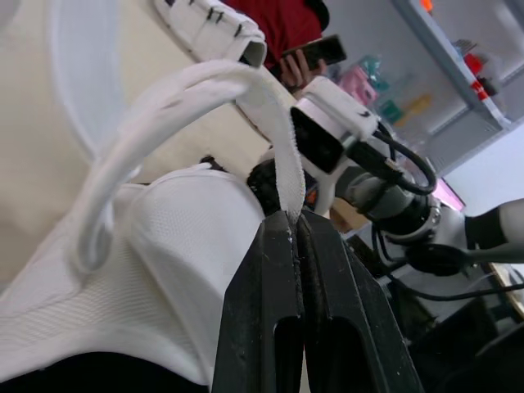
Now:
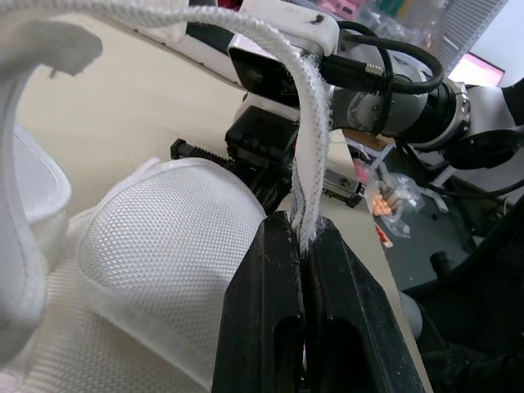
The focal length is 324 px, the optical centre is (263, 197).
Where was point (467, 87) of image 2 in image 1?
[441, 204]
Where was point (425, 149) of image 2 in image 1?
[393, 240]
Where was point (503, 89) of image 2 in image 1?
[466, 217]
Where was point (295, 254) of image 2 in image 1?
on the gripper
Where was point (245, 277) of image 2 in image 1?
on the gripper
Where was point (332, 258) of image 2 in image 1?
on the gripper
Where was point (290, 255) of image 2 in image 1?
on the gripper
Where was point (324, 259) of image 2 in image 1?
on the gripper
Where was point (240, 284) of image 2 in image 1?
on the gripper
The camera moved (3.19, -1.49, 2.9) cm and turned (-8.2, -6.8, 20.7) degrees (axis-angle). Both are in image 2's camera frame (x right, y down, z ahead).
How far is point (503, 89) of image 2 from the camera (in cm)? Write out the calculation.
Same point in image 1: (466, 217)
Lens distortion: small
Without the rotation = (466, 217) rotated by (8.2, 6.8, -20.7) degrees = (512, 83)
Parallax in x = 512 - 503 = 9 px, too small to triangulate
Estimated depth ≈ 29.1 cm
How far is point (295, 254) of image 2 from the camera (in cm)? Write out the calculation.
Same point in image 1: it moves with the camera, so can't triangulate
Estimated depth ≈ 7.0 cm
